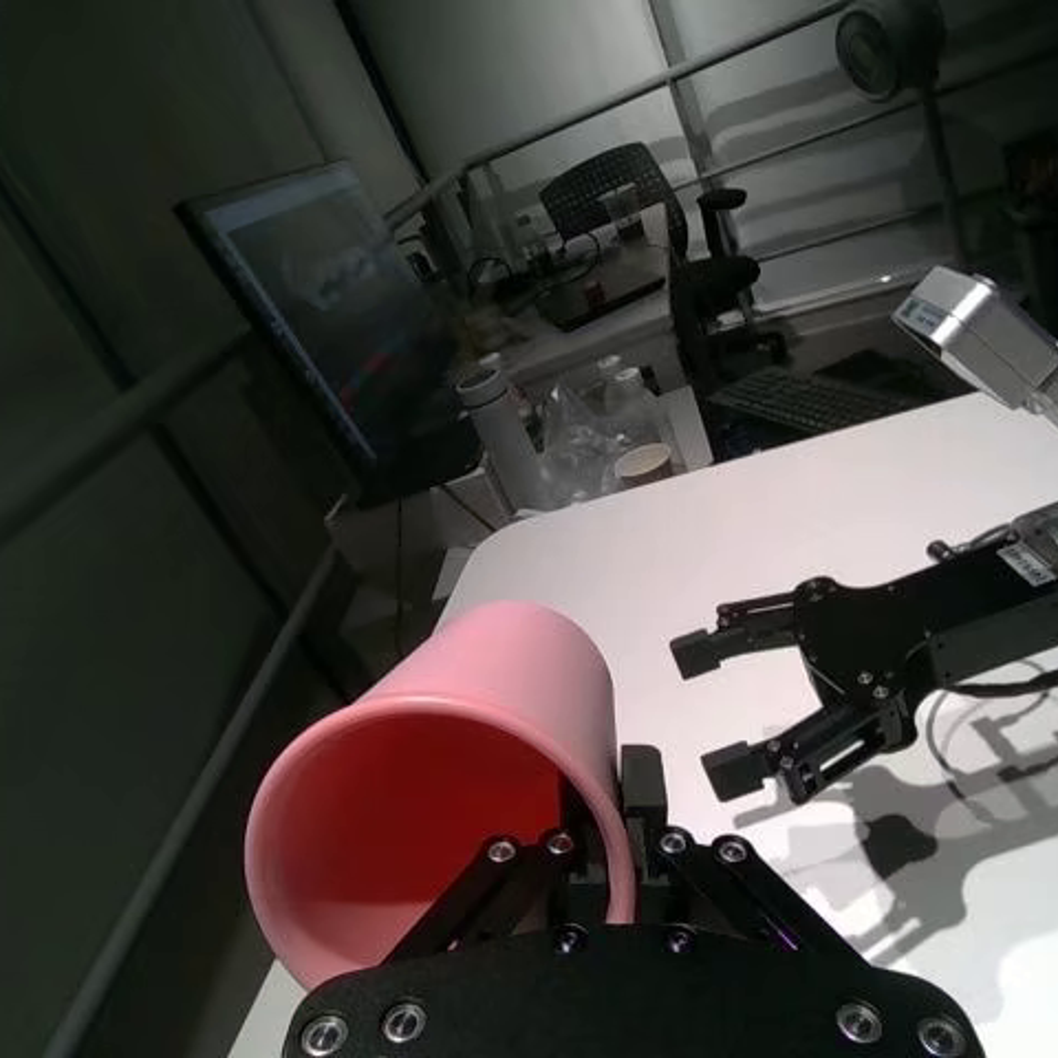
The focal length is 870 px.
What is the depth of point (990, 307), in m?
0.266
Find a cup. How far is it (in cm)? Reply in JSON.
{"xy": [342, 832], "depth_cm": 18.2}
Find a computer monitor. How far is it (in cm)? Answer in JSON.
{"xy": [298, 247], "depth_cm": 110.9}
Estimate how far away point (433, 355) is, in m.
1.423
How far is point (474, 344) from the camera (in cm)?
168.0
